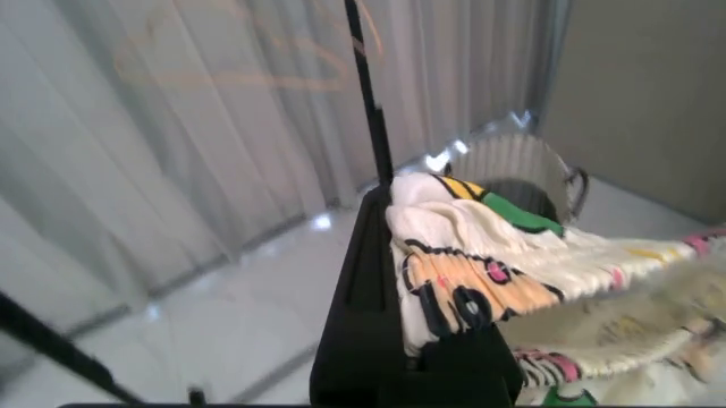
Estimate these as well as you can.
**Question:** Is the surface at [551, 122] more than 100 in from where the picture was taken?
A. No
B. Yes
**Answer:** A

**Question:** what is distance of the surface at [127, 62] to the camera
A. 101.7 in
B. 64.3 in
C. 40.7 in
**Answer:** C

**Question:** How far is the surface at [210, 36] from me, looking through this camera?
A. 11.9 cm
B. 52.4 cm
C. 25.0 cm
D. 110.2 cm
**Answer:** D

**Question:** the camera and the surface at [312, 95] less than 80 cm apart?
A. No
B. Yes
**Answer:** A

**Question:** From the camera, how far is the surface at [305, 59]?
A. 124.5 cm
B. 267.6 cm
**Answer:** A

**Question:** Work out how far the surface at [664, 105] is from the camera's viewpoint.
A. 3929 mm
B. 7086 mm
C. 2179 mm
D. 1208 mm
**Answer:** D

